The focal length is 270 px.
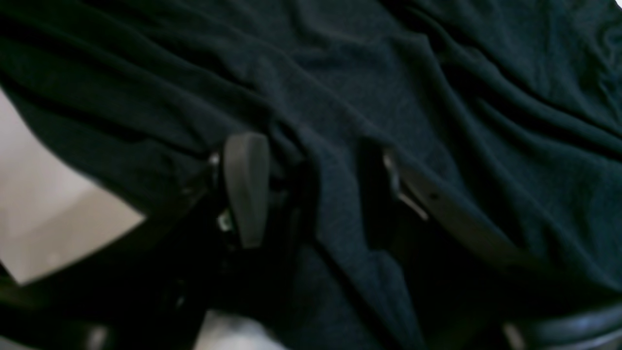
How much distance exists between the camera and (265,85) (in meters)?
0.159

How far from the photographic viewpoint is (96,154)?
0.497 feet

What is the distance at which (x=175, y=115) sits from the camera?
155 millimetres

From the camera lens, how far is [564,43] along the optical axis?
18.3cm

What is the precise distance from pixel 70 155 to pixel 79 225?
4.1 cm

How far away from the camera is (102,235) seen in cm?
14.9

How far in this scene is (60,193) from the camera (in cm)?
15.5

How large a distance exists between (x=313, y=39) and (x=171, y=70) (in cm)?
9.1

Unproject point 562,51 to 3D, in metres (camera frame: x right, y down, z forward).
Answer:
(0.172, -0.085, 0.180)

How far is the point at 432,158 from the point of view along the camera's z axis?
0.521 ft

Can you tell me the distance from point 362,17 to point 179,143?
0.151 m

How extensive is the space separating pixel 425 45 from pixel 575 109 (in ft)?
0.328

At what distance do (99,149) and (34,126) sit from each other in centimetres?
4.8

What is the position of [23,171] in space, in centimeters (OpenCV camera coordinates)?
(-17.5, -0.2, 15.8)

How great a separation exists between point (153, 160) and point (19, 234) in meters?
0.091

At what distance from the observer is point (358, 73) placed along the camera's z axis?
17.1 centimetres

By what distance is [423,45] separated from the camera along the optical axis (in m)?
0.170

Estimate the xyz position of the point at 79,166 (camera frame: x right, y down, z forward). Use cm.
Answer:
(-13.4, -0.5, 15.3)
